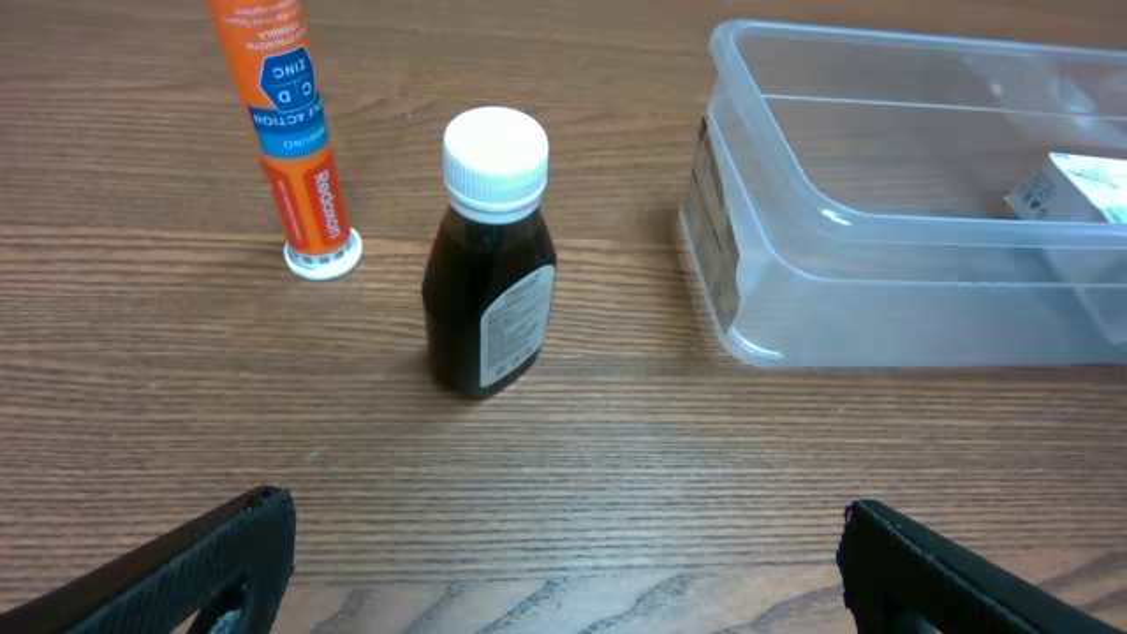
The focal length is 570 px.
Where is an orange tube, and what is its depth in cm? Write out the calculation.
Position in the image: (291, 124)
Edge pixels: (259, 143), (326, 123)
Span in pixels = sqrt((326 - 259)^2 + (143 - 123)^2) = 70 px
Physical span ≈ 2.5 cm
Distance from the camera = focal length * physical span / span in pixels = 570 * 2.5 / 70 = 20.4 cm
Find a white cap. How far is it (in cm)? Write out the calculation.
Position in the image: (495, 164)
Edge pixels: (496, 108), (496, 222)
Span in pixels = 222 - 108 = 114 px
Physical span ≈ 3.3 cm
Distance from the camera = focal length * physical span / span in pixels = 570 * 3.3 / 114 = 16.5 cm
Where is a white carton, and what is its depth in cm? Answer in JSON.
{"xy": [1076, 185], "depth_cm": 29.5}
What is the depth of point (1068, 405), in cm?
26.9
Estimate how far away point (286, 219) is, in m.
0.236
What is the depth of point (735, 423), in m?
0.240
